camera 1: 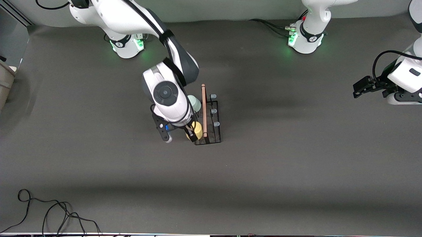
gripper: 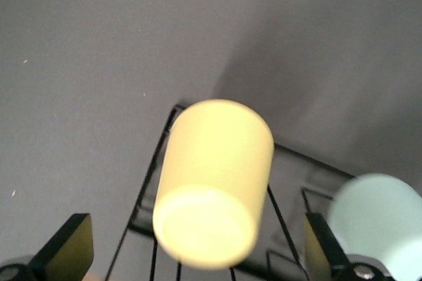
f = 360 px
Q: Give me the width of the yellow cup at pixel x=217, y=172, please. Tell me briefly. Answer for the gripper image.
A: Just about 0.062 metres.
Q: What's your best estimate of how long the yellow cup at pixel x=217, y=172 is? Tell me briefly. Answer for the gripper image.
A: That's around 0.103 metres.
